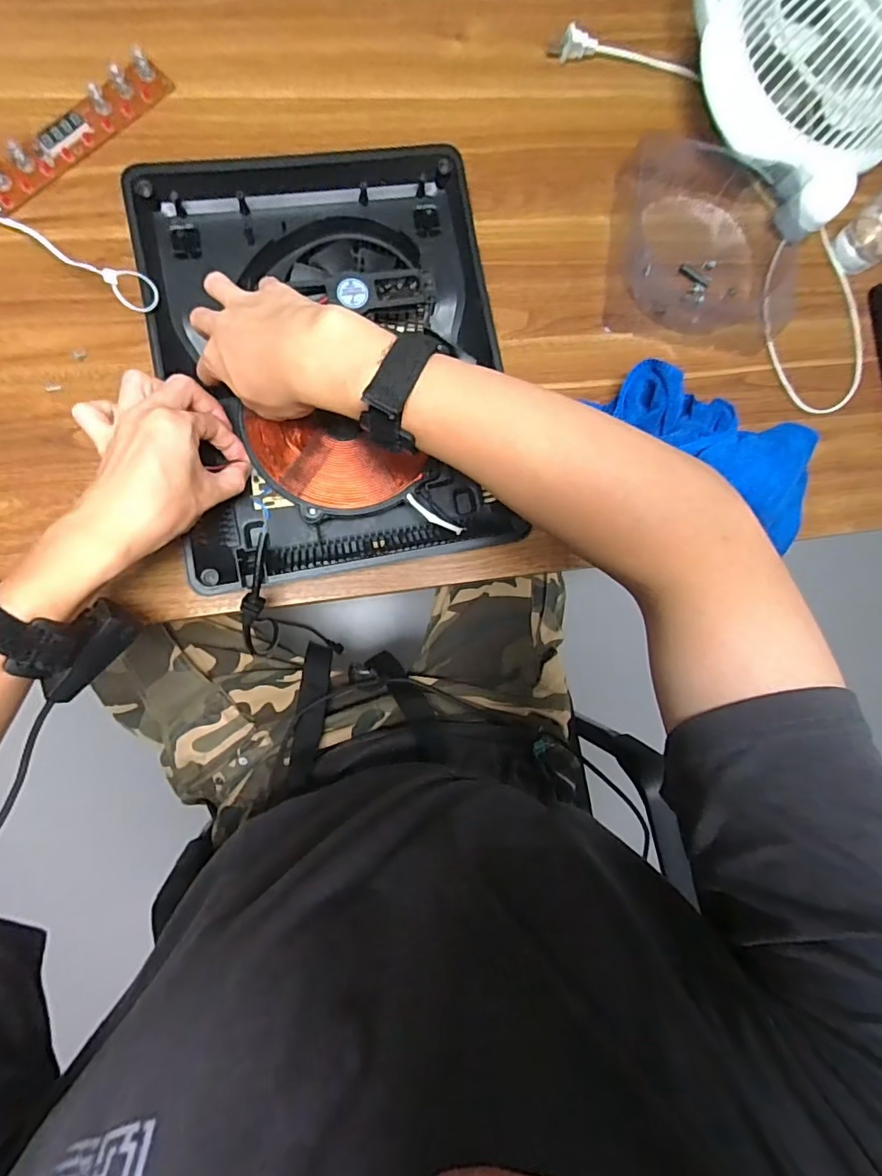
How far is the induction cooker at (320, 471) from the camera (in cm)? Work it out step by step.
Opposite edges: (286, 157), (356, 567)
Actual span ~ 35.0 cm
Span in the image = sqrt((356 - 286)**2 + (567 - 157)**2) = 416 px
Focal length ~ 520 px
Depth = focal length * actual span / span in the image = 520 * 35.0 / 416 = 43.8 cm
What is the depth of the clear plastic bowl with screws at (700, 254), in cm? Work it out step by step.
Opposite edges: (700, 140), (700, 340)
Actual span ~ 20.0 cm
Span in the image = 340 - 140 = 200 px
Depth = focal length * actual span / span in the image = 520 * 20.0 / 200 = 52.0 cm
